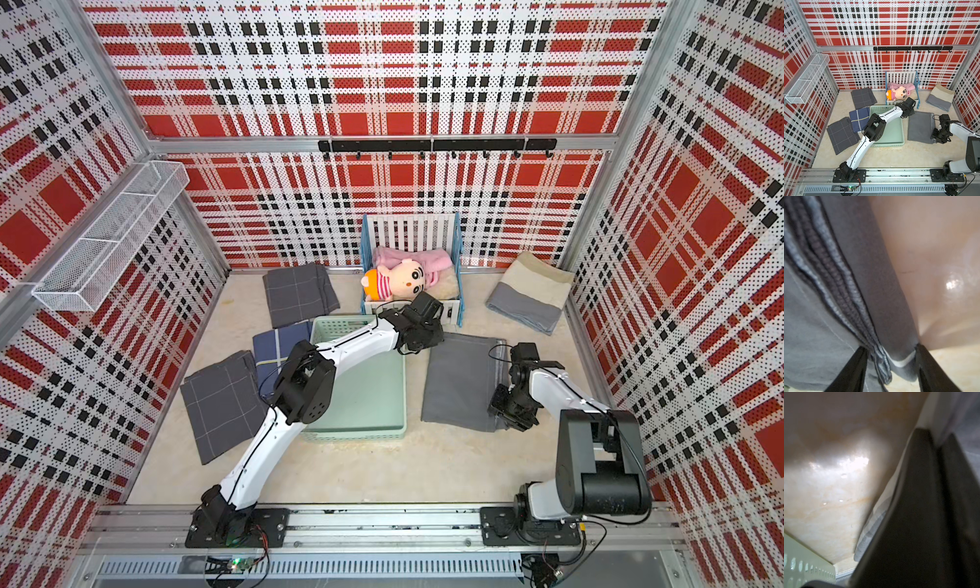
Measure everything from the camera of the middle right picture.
Q1. Pixel <902, 302> and pixel <817, 322>: distance?
(1) 518 mm
(2) 265 mm
(3) 136 mm
(4) 70 mm
A1. (4)

Q2. What is the direct line distance between pixel <785, 301> and pixel <808, 326>?
(1) 25 mm
(2) 39 mm
A2. (1)

Q3. What distance is there between pixel <944, 316> and pixel <928, 284>?
A3. 27 mm

Q4. Depth to pixel <817, 322>, please.
(1) 284 mm
(2) 162 mm
(3) 498 mm
(4) 92 mm
A4. (4)

Q5. Say whether pixel <928, 284> is located less than 34 mm from the camera that shot this.
(1) Yes
(2) No
A5. (2)

Q6. Give me the range from the camera to pixel <944, 316>.
(1) 37 mm
(2) 162 mm
(3) 339 mm
(4) 77 mm
A6. (4)

